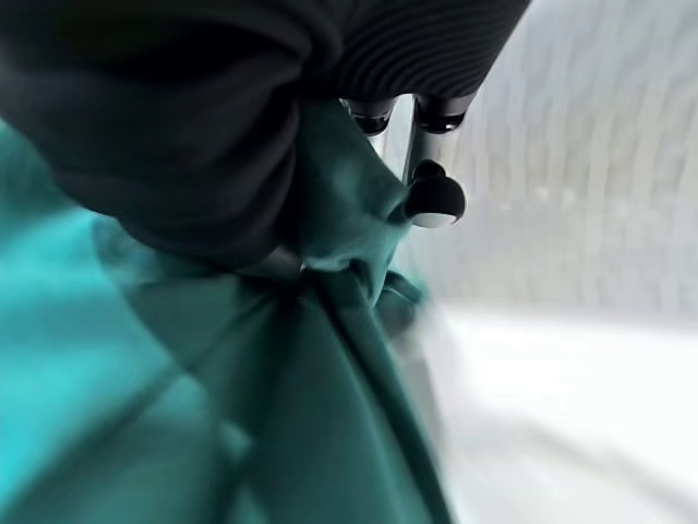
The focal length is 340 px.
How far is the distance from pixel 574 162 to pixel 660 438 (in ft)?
0.471

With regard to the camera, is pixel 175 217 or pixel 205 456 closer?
pixel 175 217

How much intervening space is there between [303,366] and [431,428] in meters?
0.108

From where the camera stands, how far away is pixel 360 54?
0.066 m

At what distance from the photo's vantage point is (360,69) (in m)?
0.071

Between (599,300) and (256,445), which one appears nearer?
(256,445)

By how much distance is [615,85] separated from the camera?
0.173m

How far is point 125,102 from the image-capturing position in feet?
0.167

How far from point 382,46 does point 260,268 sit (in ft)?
0.232

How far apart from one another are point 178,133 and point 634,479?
212 mm

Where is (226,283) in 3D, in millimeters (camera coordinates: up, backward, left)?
(-2, -116, 36)

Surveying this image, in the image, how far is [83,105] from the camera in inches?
2.00

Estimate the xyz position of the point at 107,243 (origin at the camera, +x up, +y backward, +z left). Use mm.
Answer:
(12, -122, 79)

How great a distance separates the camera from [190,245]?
3.48 inches

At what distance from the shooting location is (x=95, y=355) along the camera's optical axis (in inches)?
4.44

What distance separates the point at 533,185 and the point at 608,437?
0.138 metres

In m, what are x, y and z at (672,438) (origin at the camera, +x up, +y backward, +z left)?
(-0.073, -0.156, -0.155)

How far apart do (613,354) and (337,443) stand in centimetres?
18.1

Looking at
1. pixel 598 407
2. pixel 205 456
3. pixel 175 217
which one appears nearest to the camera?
pixel 175 217

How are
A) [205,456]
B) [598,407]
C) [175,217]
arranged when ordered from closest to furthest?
[175,217] < [205,456] < [598,407]

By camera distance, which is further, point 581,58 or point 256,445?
point 581,58

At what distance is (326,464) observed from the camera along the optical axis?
10.7cm

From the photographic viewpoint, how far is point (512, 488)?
0.159 meters
